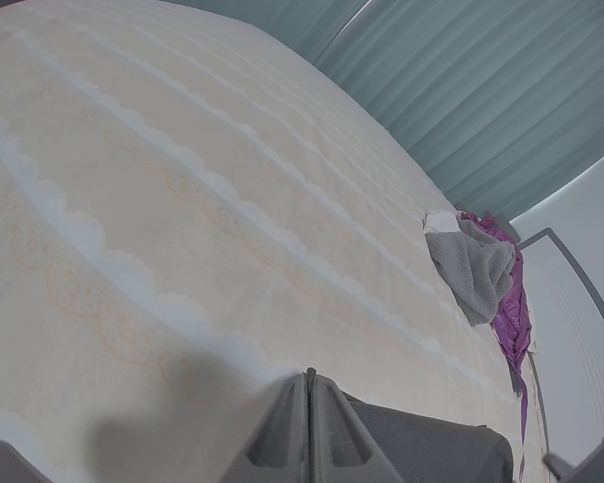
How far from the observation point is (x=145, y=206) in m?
0.097

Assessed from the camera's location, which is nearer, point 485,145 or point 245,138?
point 245,138

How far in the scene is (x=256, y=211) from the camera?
140 millimetres

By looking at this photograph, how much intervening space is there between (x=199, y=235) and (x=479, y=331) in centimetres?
43.1

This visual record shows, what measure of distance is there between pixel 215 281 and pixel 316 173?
159mm

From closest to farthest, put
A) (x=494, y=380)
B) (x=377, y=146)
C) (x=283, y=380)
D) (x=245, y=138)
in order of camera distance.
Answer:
(x=283, y=380) → (x=245, y=138) → (x=494, y=380) → (x=377, y=146)

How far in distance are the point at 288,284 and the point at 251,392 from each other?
0.060 m

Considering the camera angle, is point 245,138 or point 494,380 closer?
point 245,138

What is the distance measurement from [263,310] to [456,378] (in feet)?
0.734

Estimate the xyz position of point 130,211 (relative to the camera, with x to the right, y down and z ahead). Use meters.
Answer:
(-0.081, -0.016, 0.091)

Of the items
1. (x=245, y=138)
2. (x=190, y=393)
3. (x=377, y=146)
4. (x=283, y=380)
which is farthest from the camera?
(x=377, y=146)

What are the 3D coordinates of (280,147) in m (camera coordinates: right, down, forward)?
(-0.021, -0.091, 0.209)

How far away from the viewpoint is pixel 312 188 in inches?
7.83

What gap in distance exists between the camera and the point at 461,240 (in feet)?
1.032

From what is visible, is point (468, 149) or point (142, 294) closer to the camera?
point (142, 294)

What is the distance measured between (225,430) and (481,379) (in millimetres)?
333

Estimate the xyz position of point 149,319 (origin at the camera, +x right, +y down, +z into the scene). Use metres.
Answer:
(-0.059, 0.028, 0.073)

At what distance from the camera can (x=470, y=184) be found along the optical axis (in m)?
1.263

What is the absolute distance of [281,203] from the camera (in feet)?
0.524

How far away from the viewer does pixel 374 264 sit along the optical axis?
0.191 metres

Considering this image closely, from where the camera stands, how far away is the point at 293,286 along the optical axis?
0.124 meters

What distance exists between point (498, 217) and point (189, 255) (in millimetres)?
1888

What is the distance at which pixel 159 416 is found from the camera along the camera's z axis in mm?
55
